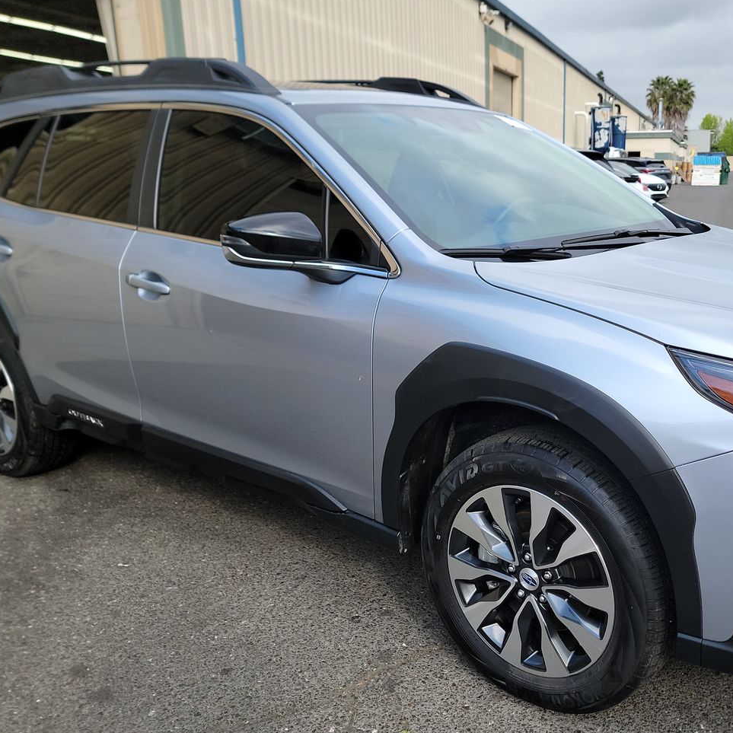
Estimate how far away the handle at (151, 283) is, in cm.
272.5
